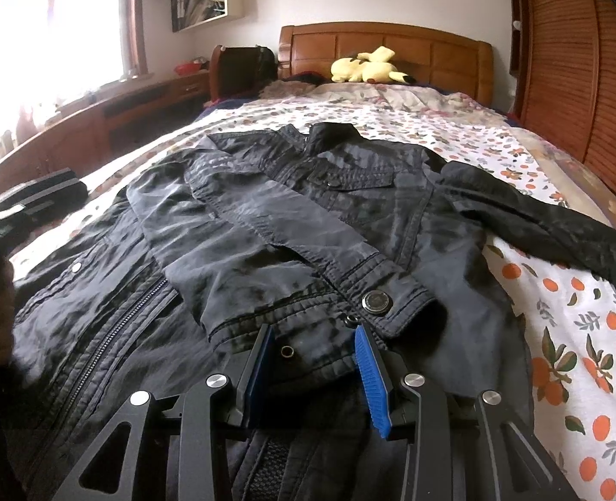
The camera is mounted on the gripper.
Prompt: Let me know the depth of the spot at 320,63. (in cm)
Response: around 147.8 cm

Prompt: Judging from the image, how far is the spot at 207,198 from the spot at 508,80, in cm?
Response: around 205.9 cm

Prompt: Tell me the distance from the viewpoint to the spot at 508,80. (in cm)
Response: around 113.6 cm

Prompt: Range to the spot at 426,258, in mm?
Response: around 195 mm

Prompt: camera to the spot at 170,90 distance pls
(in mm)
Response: around 1268 mm

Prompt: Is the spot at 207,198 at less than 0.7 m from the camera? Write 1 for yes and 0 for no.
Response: 1

